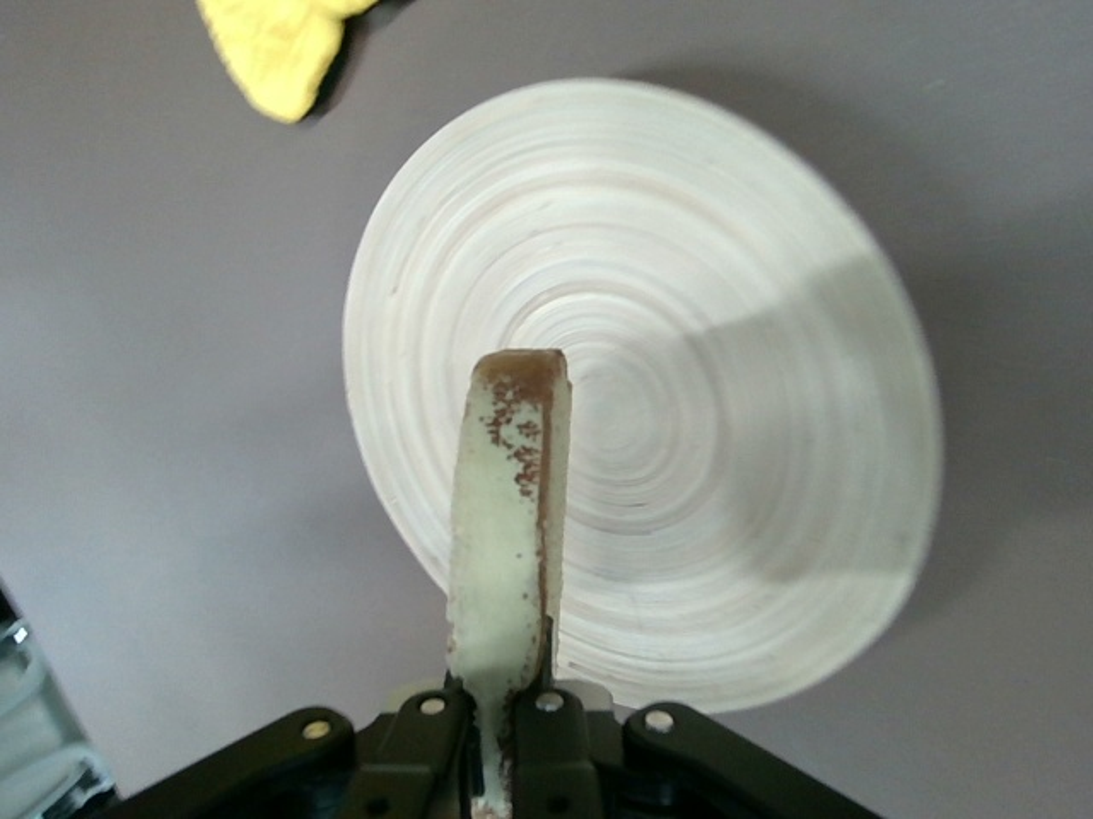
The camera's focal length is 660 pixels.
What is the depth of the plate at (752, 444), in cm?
29.0
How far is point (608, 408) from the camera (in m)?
0.320
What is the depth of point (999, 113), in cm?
22.3
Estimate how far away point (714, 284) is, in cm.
26.5
